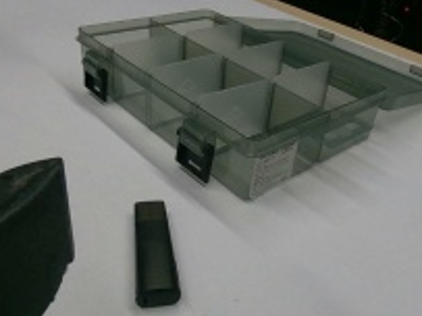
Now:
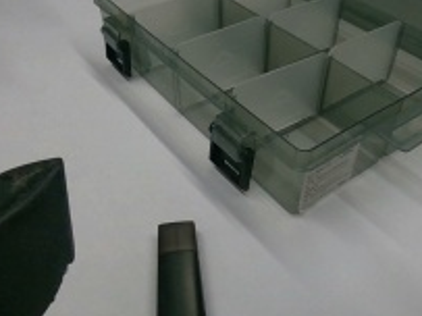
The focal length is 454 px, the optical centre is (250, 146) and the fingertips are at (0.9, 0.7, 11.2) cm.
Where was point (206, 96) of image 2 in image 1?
[175, 107]
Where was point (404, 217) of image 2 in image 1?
[334, 204]
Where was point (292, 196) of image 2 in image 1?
[244, 187]
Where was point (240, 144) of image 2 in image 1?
[202, 141]
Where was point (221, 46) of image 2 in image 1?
[186, 75]
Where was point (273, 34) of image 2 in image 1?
[228, 68]
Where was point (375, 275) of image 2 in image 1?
[311, 242]
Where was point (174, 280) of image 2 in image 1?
[149, 237]
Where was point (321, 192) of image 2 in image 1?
[267, 183]
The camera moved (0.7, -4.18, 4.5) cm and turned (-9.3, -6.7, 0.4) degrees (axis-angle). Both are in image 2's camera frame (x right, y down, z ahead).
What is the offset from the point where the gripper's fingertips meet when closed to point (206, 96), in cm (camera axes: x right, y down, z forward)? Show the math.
Match in image 1: (175, 107)
Lens distortion: small
Without the rotation = (175, 107) rotated by (9.3, 6.7, -0.4) degrees = (227, 32)
Disparity in y = 32 − 96 = -64 px
Pixels from centre = 32 − 146 = -114 px
Depth = (focal length × move down − pixels from centre × move ahead) ÷ disparity = (454 × (-4.18) − (-114) × 4.5) ÷ (-64) = (-1897.72 − (-513)) ÷ (-64) = -1384.72 ÷ (-64) = 21.6 cm
Right of the camera = (x − centre x) × depth ÷ focal length = (206 − 250) × 21.6 ÷ 454 = -2.1 cm
Down from the camera = (y − centre y) × depth ÷ focal length = (96 − 146) × 21.6 ÷ 454 = -2.4 cm
Offset = (right, down, depth) − fingertips = (-2.1, -2.4, 21.6) − (0.9, 0.7, 11.2) = (-3.0, -3.1, 10.4) cm
Between the fingers? no
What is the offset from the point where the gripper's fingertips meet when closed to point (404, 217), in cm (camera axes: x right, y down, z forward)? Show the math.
Match in image 1: (334, 204)
Lens distortion: small
Without the rotation = (334, 204) rotated by (9.3, 6.7, -0.4) degrees = (390, 130)
Disparity in y = 130 − 217 = -87 px
Pixels from centre = 130 − 146 = -16 px
Depth = (focal length × move down − pixels from centre × move ahead) ÷ disparity = (454 × (-4.18) − (-16) × 4.5) ÷ (-87) = (-1897.72 − (-72)) ÷ (-87) = -1825.72 ÷ (-87) = 21.0 cm
Right of the camera = (x − centre x) × depth ÷ focal length = (404 − 250) × 21.0 ÷ 454 = 7.1 cm
Down from the camera = (y − centre y) × depth ÷ focal length = (217 − 146) × 21.0 ÷ 454 = 3.3 cm
Offset = (right, down, depth) − fingertips = (7.1, 3.3, 21.0) − (0.9, 0.7, 11.2) = (6.2, 2.6, 9.8) cm
Between the fingers? no
